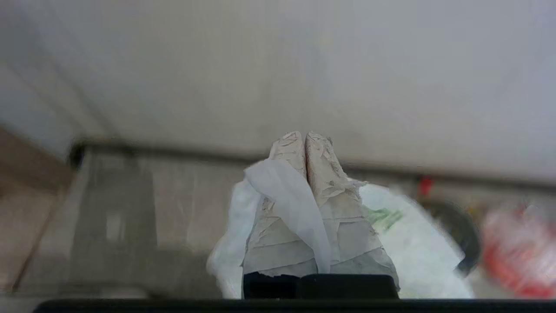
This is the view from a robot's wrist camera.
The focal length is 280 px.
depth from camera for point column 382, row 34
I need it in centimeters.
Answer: ~38.2 cm
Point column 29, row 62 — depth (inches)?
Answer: ~20.3 in
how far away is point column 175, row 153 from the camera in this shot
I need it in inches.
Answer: ~31.7 in
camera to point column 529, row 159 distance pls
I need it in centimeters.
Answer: ~64.4 cm
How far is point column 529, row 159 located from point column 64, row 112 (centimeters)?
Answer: ~111.6 cm
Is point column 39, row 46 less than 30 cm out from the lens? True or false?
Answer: False
